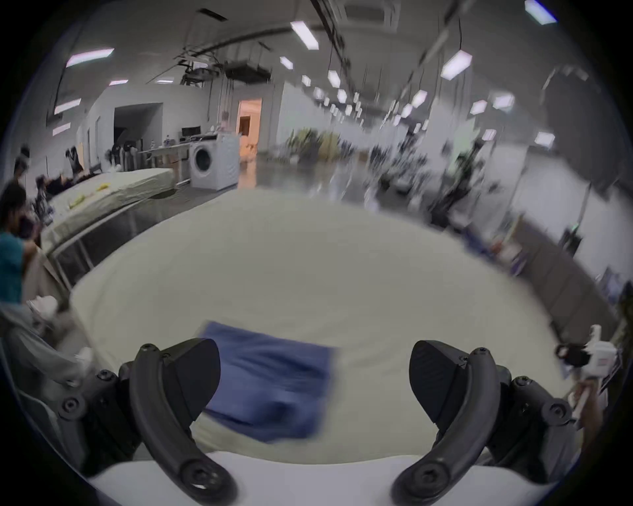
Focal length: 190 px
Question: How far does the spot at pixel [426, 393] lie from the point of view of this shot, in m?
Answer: 0.067

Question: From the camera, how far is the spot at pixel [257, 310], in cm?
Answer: 43.9

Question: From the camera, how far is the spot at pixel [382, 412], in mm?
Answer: 254

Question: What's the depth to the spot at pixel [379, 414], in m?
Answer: 0.251

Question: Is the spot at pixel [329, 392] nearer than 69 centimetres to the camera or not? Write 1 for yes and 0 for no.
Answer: 1

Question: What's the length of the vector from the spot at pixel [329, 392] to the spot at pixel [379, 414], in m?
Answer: 0.108

